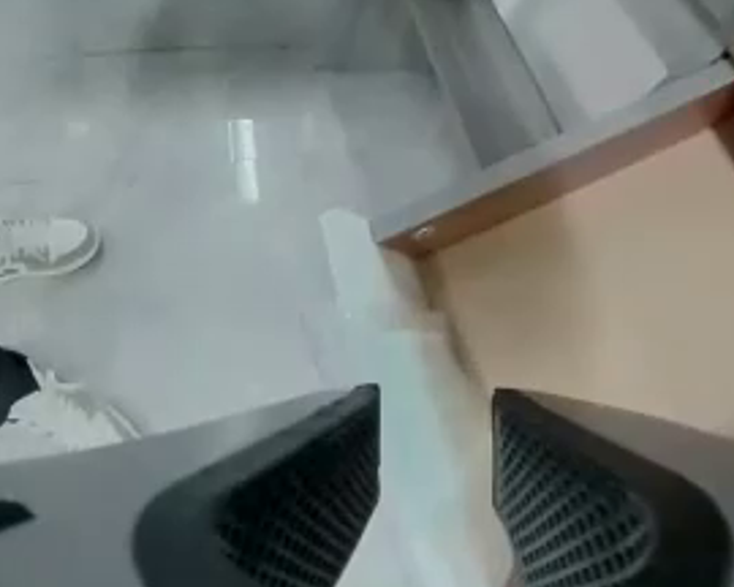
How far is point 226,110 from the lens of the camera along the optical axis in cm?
80.1

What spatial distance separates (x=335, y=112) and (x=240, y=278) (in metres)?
0.418

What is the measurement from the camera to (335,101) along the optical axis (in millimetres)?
855

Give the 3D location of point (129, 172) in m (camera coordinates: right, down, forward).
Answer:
(-0.463, -0.210, 0.727)

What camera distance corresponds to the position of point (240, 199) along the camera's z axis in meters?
0.757

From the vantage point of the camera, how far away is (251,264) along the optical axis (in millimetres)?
731

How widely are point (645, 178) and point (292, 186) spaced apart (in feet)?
2.252

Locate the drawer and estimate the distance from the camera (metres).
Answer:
(645, 275), 0.189 metres

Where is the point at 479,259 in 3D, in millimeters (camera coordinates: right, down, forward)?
(66, -19, 235)

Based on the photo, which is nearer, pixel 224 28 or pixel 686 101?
pixel 686 101

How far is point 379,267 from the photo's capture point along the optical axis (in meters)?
0.208

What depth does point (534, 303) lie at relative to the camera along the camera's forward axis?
22.1 cm

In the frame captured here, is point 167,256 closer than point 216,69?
Yes

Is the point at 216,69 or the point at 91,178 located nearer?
the point at 91,178

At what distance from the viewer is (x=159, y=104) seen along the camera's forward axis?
0.774 meters

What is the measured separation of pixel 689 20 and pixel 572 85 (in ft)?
1.985

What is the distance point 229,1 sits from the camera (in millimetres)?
717

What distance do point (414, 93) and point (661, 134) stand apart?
0.850m
